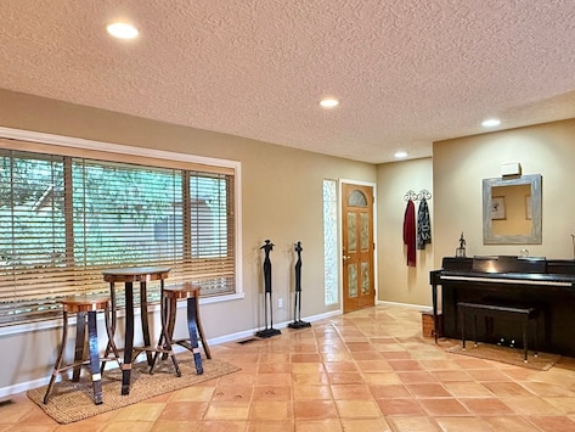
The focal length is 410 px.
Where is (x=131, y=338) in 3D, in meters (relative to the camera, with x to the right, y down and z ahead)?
(-1.25, 0.99, 3.24)

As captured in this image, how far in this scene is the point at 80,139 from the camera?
3.69 metres

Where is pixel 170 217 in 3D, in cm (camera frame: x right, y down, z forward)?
(-124, 2, 436)

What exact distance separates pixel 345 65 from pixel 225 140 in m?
2.27

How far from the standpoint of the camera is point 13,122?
333cm

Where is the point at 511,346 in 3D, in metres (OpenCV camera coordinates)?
(2.39, 1.39, 4.24)

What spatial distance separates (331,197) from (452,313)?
2.45m

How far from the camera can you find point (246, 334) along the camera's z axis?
16.1ft

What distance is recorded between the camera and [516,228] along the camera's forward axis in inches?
181

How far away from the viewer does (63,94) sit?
343cm

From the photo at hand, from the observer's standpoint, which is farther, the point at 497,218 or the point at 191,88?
the point at 497,218

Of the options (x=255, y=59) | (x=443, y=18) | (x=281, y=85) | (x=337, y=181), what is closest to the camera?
(x=443, y=18)

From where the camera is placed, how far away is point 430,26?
235 cm

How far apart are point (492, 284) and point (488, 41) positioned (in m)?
2.54

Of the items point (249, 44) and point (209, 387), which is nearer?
point (249, 44)

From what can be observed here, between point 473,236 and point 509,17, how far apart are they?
312 centimetres

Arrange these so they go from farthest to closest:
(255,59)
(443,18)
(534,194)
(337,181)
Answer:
(337,181)
(534,194)
(255,59)
(443,18)

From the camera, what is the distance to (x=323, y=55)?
2.73 meters

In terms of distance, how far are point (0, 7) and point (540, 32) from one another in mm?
2966

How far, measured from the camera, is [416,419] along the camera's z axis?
103 inches

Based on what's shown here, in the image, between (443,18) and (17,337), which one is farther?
(17,337)

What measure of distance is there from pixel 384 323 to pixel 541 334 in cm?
194

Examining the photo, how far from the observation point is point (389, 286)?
6768 millimetres
